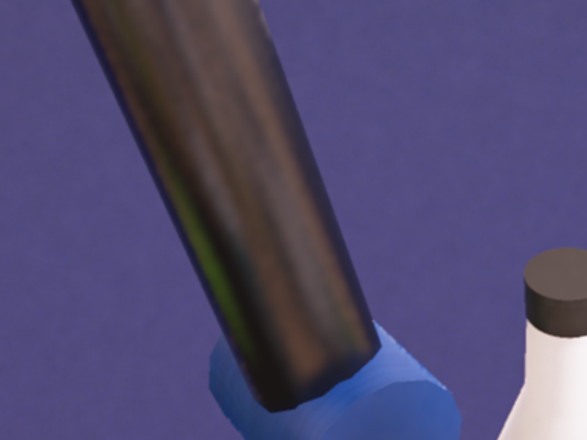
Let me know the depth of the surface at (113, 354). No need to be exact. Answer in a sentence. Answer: In this image, the depth of the surface at (113, 354) is roughly 2.1 m.
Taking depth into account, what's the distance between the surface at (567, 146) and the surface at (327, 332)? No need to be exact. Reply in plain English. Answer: Straight-line distance, the surface at (567, 146) to the surface at (327, 332): 2.0 m.
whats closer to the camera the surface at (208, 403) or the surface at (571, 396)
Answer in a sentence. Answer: Of the surface at (208, 403) and the surface at (571, 396), the lower depth value goes to the surface at (571, 396).
